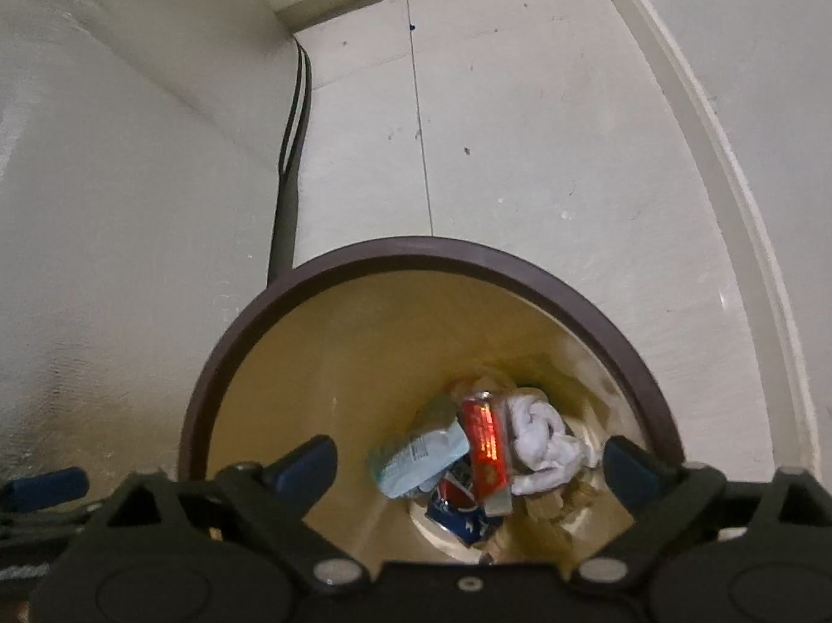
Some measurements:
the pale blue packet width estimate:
1.6 in.
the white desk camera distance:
Not in frame.
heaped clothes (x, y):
Heaped clothes not visible.
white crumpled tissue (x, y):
[539, 444]
